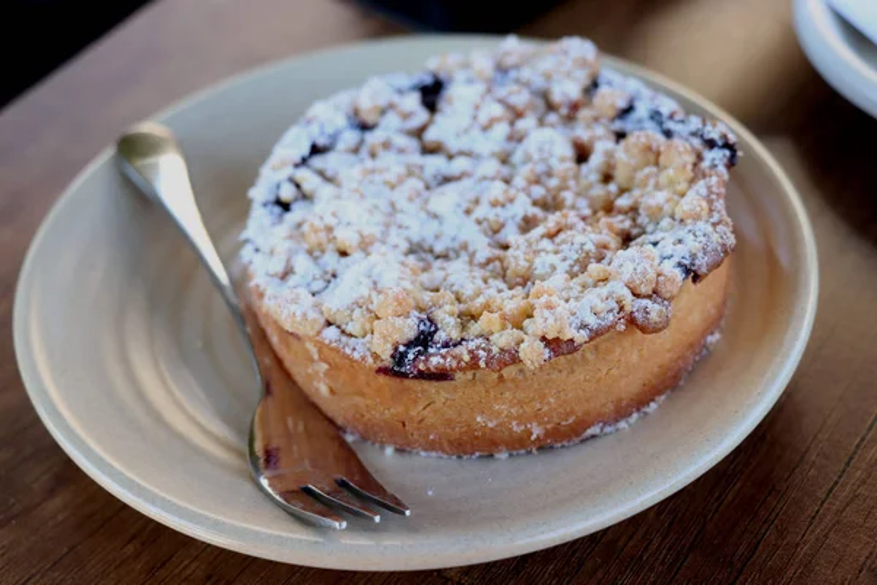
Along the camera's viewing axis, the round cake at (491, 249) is 29.4 cm out.
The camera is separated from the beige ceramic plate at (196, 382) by 31.3 cm.
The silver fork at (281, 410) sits 29.3 cm from the camera.
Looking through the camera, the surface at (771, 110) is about 37.7 cm away.
